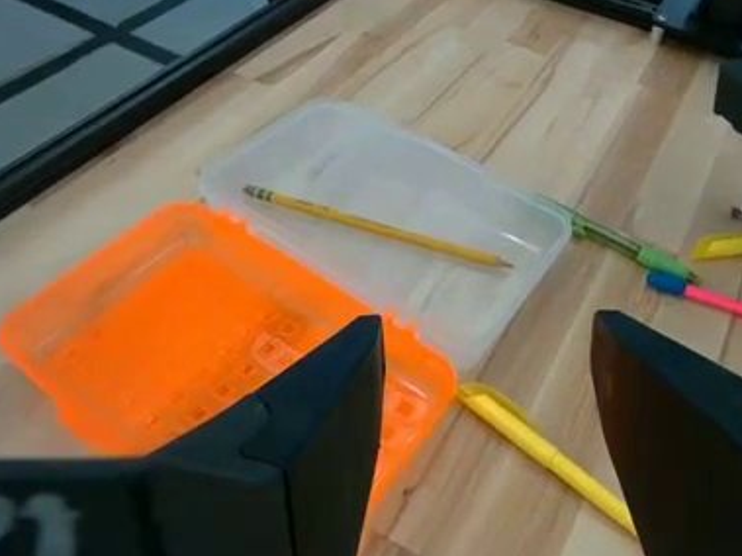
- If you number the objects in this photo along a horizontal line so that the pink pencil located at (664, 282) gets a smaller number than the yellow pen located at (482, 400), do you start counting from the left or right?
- Right.
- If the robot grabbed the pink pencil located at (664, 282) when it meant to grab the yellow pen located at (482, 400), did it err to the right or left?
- Right.
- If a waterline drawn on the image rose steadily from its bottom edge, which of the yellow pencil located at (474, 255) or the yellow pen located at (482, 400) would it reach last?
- The yellow pencil.
